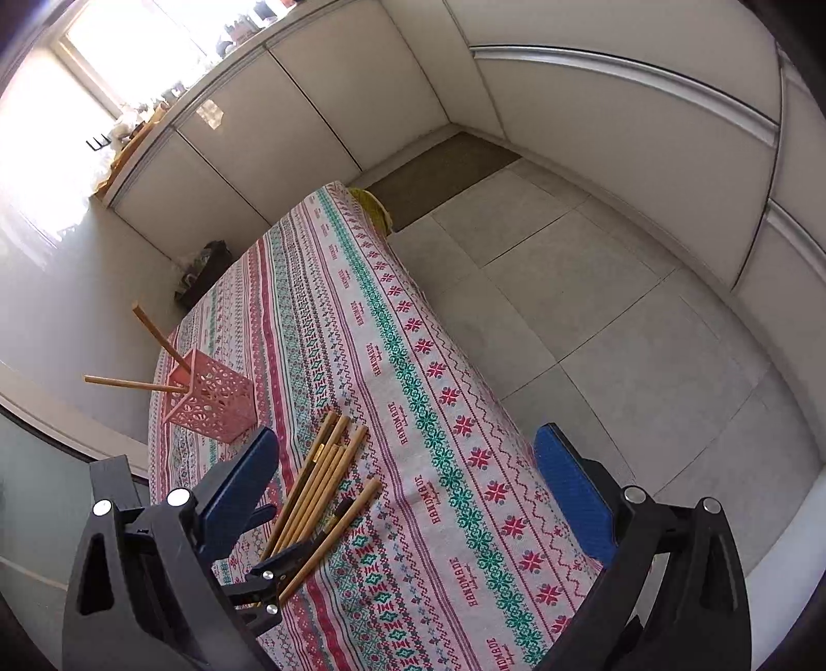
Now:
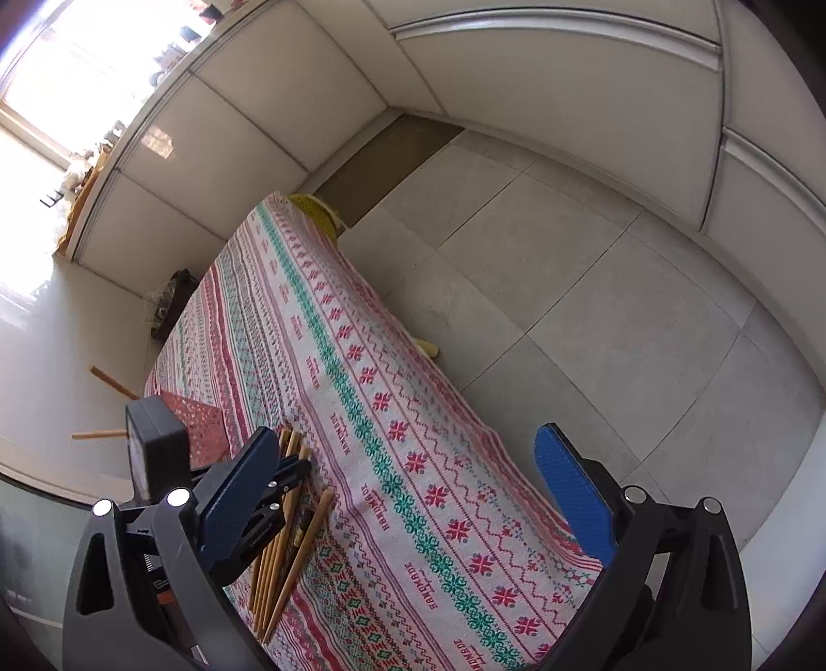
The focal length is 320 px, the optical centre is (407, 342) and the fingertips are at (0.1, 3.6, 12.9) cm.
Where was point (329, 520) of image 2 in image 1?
[370, 509]
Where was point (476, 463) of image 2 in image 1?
[533, 465]
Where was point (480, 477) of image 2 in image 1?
[537, 479]
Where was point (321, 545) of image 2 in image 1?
[356, 534]
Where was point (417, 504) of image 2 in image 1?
[476, 499]
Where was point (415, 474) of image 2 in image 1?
[477, 469]
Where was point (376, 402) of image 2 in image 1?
[443, 396]
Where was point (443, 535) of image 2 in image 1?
[498, 531]
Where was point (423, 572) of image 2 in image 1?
[468, 568]
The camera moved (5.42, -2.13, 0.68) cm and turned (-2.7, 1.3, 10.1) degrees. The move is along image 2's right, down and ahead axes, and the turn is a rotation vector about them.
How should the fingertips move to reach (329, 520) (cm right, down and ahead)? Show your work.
In image 1: (370, 509)
Lens distortion: too large to triangulate
Estimated depth ~ 23.7 cm
Right of the camera ~ -6.7 cm
Down from the camera ~ 15.2 cm
From the fingertips = (right, down, depth) - fingertips = (-6.7, 15.2, 23.7) - (0.1, 3.6, 12.9) = (-6.8, 11.6, 10.8) cm
If I closed now, would that point be between the fingertips? no
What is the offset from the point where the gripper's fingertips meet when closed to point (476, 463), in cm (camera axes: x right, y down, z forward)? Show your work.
In image 1: (533, 465)
Lens distortion: too large to triangulate
Estimated depth ~ 21.0 cm
Right of the camera ~ 4.9 cm
Down from the camera ~ 8.5 cm
From the fingertips = (right, down, depth) - fingertips = (4.9, 8.5, 21.0) - (0.1, 3.6, 12.9) = (4.8, 4.9, 8.1) cm
If I closed now, would that point be between the fingertips? no
